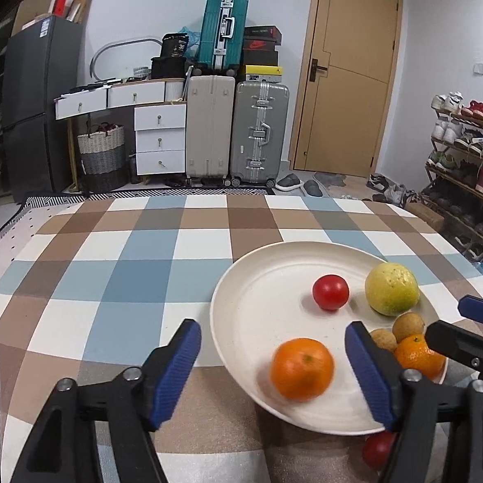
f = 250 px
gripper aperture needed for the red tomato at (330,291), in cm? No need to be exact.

About 3 centimetres.

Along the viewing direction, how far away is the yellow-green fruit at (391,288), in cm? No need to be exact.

About 20 centimetres.

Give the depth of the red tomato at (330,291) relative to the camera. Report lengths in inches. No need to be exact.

About 8 inches.

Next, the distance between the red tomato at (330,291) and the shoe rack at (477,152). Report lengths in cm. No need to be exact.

About 161 centimetres.

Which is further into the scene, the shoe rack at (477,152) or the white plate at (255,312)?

The shoe rack.

